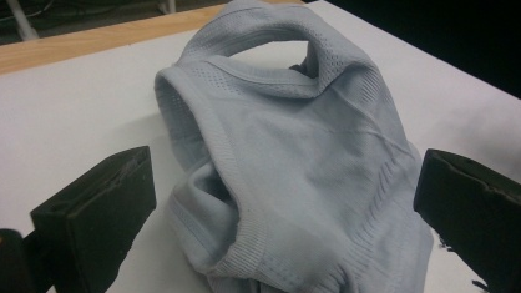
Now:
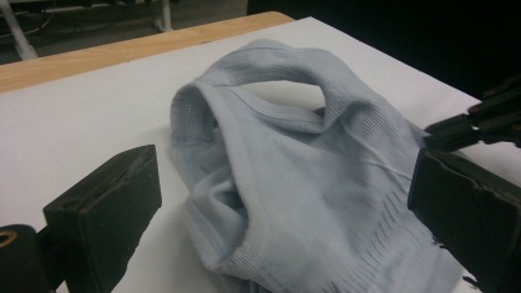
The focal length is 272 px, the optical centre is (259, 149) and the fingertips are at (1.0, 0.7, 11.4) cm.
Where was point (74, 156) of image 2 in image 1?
[70, 144]
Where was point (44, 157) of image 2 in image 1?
[39, 145]
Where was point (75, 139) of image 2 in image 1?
[72, 125]
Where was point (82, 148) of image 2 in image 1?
[79, 136]
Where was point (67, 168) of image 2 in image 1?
[63, 157]
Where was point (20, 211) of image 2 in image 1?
[14, 202]
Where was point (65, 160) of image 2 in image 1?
[61, 148]
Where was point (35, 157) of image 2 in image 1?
[30, 145]
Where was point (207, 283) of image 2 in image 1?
[196, 284]
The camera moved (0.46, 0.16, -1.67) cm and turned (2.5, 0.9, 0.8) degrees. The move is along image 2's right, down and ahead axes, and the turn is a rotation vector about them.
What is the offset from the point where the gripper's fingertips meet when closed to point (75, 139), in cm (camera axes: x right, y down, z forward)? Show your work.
In image 1: (72, 125)
Lens distortion: small
With the camera's turn undone = (72, 125) rotated by (-2.5, -0.9, -0.8) degrees = (66, 139)
Shift in x = 66 - 75 = -9 px, too small to triangulate
Estimated depth ≈ 25.6 cm
Right of the camera ≈ -17.5 cm
Down from the camera ≈ -1.0 cm
From the fingertips = (right, down, depth) - fingertips = (-17.5, -1.0, 25.6) - (1.0, 0.7, 11.4) = (-18.5, -1.7, 14.2) cm
Between the fingers? no
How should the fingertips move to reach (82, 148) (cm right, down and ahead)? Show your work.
In image 1: (79, 136)
Lens distortion: small
With the camera's turn undone = (79, 136) rotated by (-2.5, -0.9, -0.8) degrees = (73, 150)
Shift in x = 73 - 82 = -9 px, too small to triangulate
Estimated depth ≈ 25.0 cm
Right of the camera ≈ -16.4 cm
Down from the camera ≈ 0.0 cm
From the fingertips = (right, down, depth) - fingertips = (-16.4, 0.0, 25.0) - (1.0, 0.7, 11.4) = (-17.4, -0.7, 13.6) cm
Between the fingers? no
